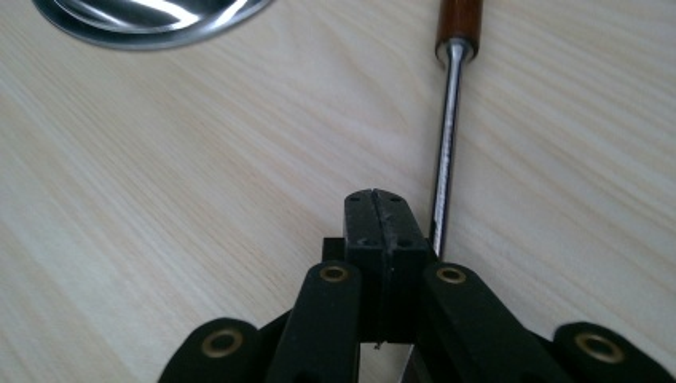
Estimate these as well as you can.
farther of the surface at (321, 305) and the surface at (112, 94) = the surface at (112, 94)
relative depth the surface at (198, 304) wrt the surface at (400, 332) = 5 cm
camera range to the surface at (298, 283) = 12 cm
the surface at (271, 227) distance to camera = 13 cm
